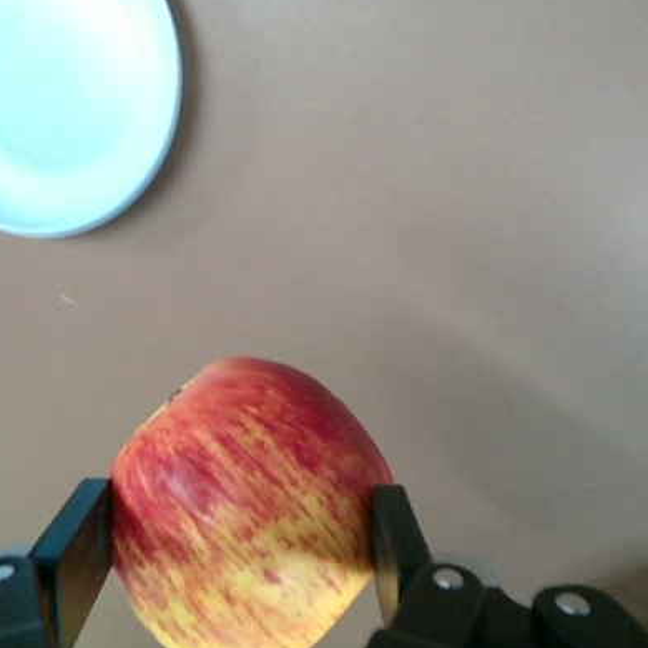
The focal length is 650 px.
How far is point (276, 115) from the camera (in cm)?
38.3
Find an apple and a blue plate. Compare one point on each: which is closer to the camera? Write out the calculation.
Apple: at (246, 535), depth: about 13.3 cm
Blue plate: at (25, 57), depth: about 39.4 cm
Comparison: 13.3 < 39.4
Closer: apple
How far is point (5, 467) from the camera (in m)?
0.493
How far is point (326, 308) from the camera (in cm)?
41.1
